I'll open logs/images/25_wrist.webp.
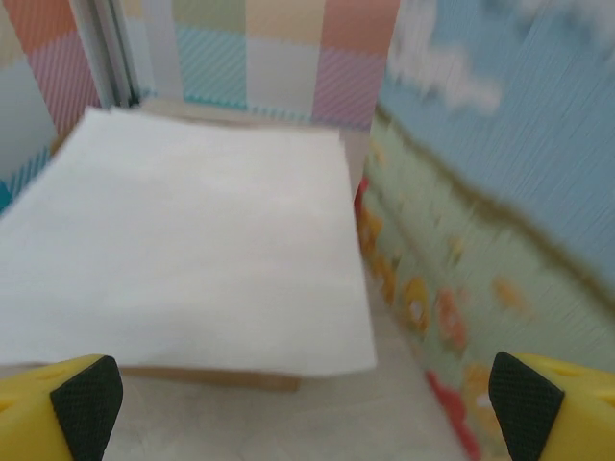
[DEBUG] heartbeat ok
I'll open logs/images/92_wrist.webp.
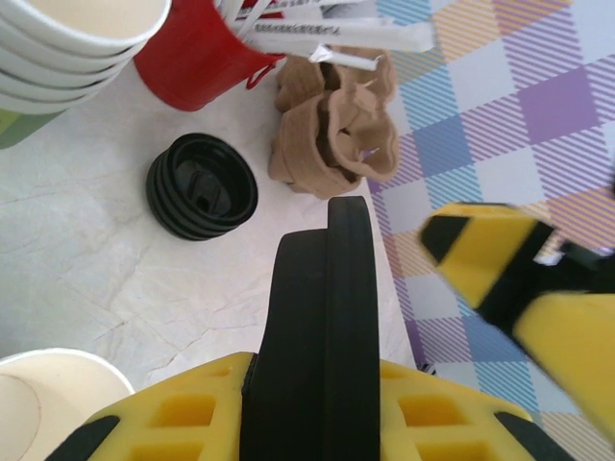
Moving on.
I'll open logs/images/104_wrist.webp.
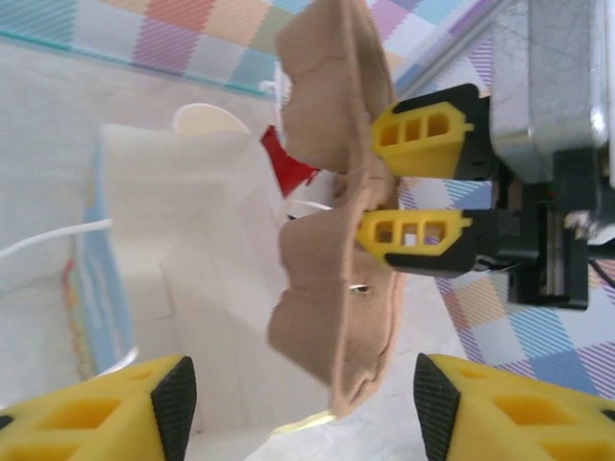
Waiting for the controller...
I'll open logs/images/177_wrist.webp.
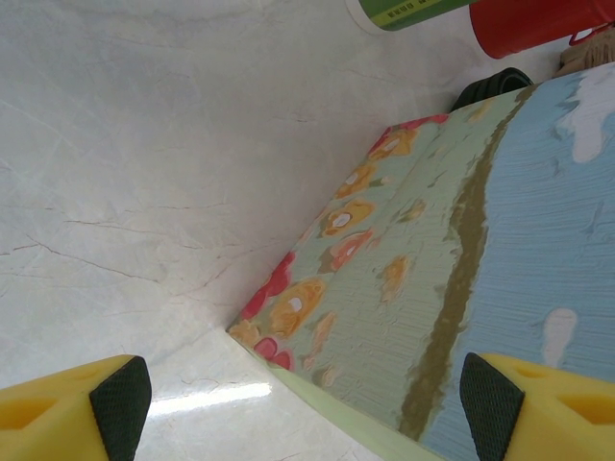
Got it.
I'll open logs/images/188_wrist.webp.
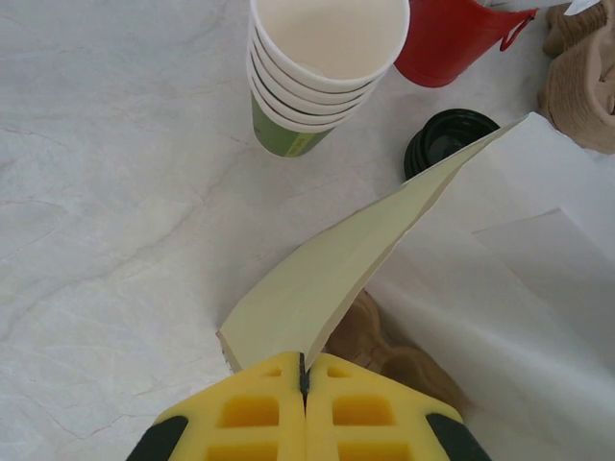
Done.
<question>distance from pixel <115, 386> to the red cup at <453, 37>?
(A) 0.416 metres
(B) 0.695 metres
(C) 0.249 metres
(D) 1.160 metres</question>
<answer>(A) 0.416 metres</answer>
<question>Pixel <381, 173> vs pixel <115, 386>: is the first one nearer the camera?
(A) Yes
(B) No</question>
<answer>(B) No</answer>
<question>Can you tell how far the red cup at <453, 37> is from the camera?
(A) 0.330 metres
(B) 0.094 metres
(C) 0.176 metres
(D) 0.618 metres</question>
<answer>(A) 0.330 metres</answer>
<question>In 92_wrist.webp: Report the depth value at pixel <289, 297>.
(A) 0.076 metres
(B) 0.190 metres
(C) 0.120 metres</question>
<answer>(A) 0.076 metres</answer>
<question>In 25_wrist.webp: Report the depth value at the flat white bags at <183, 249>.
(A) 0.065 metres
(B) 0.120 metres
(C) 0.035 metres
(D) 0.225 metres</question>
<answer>(D) 0.225 metres</answer>
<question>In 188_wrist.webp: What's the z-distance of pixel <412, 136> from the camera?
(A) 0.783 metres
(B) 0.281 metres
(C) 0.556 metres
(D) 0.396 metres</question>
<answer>(D) 0.396 metres</answer>
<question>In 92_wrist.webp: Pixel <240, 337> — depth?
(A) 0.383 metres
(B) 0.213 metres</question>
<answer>(A) 0.383 metres</answer>
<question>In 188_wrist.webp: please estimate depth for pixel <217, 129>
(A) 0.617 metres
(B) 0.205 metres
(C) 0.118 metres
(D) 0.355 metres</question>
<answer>(D) 0.355 metres</answer>
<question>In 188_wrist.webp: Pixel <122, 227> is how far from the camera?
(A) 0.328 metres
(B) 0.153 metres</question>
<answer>(A) 0.328 metres</answer>
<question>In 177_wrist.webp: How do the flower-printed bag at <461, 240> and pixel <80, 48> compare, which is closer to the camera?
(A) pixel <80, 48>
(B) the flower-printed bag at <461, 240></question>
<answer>(B) the flower-printed bag at <461, 240></answer>
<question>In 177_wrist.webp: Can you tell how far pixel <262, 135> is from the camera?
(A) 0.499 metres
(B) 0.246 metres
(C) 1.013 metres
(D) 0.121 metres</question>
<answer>(B) 0.246 metres</answer>
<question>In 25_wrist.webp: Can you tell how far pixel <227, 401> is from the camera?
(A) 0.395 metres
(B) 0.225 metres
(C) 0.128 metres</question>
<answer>(B) 0.225 metres</answer>
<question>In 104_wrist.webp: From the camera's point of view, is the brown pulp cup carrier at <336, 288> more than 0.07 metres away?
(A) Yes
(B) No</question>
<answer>(A) Yes</answer>
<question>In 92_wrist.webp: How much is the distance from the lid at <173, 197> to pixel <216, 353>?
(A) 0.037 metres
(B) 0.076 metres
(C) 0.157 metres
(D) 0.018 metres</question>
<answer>(C) 0.157 metres</answer>
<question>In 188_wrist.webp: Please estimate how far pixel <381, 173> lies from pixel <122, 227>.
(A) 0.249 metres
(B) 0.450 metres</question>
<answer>(A) 0.249 metres</answer>
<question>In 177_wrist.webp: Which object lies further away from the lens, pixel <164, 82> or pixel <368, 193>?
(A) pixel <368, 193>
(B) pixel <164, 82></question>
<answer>(A) pixel <368, 193></answer>
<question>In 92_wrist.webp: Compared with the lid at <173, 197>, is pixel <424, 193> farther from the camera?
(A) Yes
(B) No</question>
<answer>(A) Yes</answer>
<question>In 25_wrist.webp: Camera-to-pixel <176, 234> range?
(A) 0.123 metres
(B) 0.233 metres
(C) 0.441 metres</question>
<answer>(B) 0.233 metres</answer>
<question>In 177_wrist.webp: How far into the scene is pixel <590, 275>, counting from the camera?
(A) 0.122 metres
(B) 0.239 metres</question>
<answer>(A) 0.122 metres</answer>
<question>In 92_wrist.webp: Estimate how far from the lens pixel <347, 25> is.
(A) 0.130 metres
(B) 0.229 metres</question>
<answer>(B) 0.229 metres</answer>
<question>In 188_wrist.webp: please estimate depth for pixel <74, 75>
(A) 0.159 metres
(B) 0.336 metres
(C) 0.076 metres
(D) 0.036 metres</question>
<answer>(B) 0.336 metres</answer>
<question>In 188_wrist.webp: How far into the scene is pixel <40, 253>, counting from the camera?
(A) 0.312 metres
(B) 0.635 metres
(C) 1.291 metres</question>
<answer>(A) 0.312 metres</answer>
